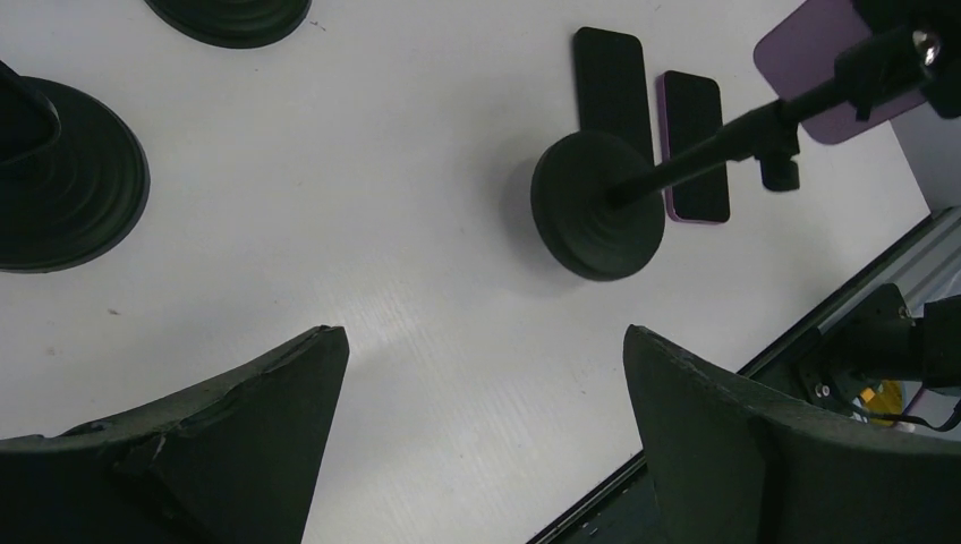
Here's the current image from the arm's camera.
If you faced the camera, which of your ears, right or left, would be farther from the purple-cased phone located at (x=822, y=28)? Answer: Right.
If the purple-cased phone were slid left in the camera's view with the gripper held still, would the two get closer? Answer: Yes.
